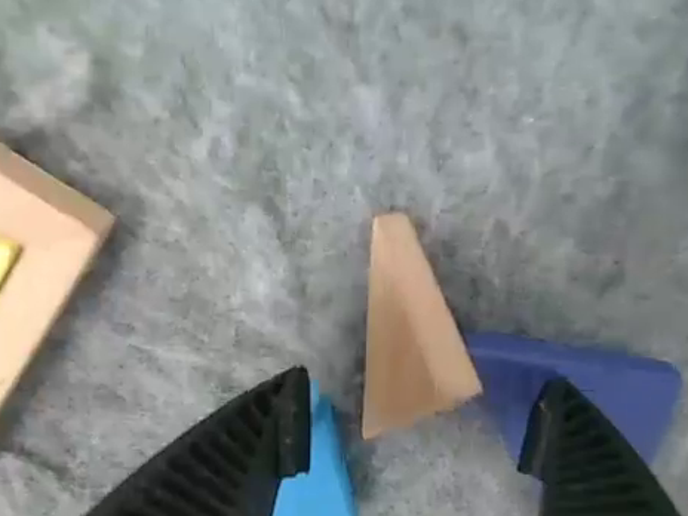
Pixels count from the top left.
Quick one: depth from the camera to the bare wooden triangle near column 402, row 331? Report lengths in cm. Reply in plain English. The distance between the lens and the bare wooden triangle near column 402, row 331 is 12 centimetres.
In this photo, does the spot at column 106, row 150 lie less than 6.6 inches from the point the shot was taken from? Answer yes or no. Yes.
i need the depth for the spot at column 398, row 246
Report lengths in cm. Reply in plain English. Along the camera's viewing axis, the spot at column 398, row 246 is 12 centimetres out.
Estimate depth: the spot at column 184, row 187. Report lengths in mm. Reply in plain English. Looking through the camera, the spot at column 184, row 187 is about 120 millimetres away.
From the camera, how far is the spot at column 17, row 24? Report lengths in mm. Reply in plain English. The camera is separated from the spot at column 17, row 24 by 111 millimetres.
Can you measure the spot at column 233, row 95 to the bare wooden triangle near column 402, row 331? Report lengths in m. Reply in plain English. The estimated distance from the bare wooden triangle near column 402, row 331 to the spot at column 233, row 95 is 0.05 metres.
